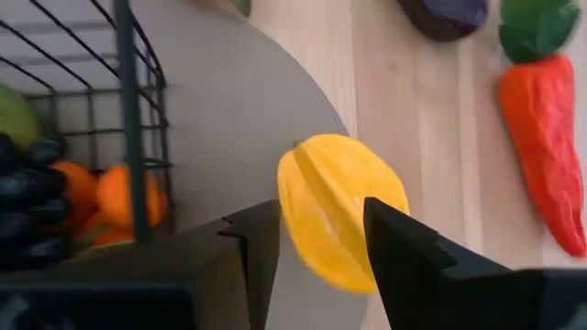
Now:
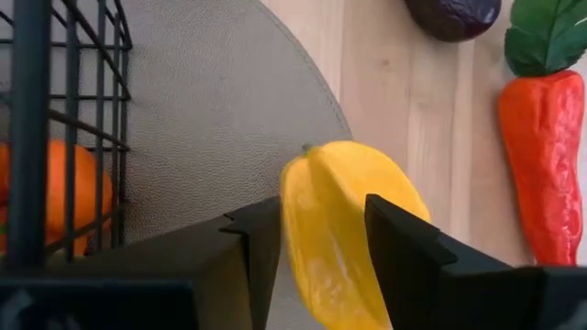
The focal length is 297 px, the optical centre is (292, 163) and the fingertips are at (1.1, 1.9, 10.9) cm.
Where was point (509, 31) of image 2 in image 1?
[500, 27]
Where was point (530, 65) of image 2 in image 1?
[523, 53]
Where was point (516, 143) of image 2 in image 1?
[517, 124]
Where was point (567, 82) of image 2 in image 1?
[556, 65]
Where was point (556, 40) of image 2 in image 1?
[542, 30]
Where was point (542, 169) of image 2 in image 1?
[541, 144]
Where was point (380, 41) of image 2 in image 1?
[386, 49]
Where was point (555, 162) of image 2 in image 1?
[552, 137]
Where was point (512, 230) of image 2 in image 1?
[521, 201]
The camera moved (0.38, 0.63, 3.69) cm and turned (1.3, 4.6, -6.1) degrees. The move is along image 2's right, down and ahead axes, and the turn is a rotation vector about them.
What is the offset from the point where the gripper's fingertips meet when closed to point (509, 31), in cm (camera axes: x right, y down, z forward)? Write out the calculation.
In image 1: (500, 27)
Lens distortion: small
Corrected for the turn = (500, 27) rotated by (-1.3, -4.6, 6.1) degrees = (477, 62)
Disparity in x = 477 − 509 = -32 px
Pixels from centre = 477 − 292 = 185 px
Depth = (focal length × move right − pixels from centre × move ahead) / disparity = (297 × 0.38 − 185 × 3.69) / (-32) = (112.86 − 682.65) / (-32) = -569.79 / (-32) = 17.8 cm
Right of the camera ≈ 13.2 cm
Down from the camera ≈ -8.0 cm
Offset = (right, down, depth) − fingertips = (13.2, -8.0, 17.8) − (1.1, 1.9, 10.9) = (12.1, -9.9, 6.9) cm
Between the fingers? no
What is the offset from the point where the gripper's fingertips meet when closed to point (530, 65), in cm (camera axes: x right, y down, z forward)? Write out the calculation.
In image 1: (523, 53)
Lens distortion: small
Corrected for the turn = (523, 53) rotated by (-1.3, -4.6, 6.1) degrees = (495, 89)
Disparity in x = 495 − 530 = -35 px
Pixels from centre = 495 − 292 = 203 px
Depth = (focal length × move right − pixels from centre × move ahead) / disparity = (297 × 0.38 − 203 × 3.69) / (-35) = (112.86 − 749.07) / (-35) = -636.21 / (-35) = 18.2 cm
Right of the camera ≈ 14.9 cm
Down from the camera ≈ -6.1 cm
Offset = (right, down, depth) − fingertips = (14.9, -6.1, 18.2) − (1.1, 1.9, 10.9) = (13.8, -8.0, 7.3) cm
Between the fingers? no
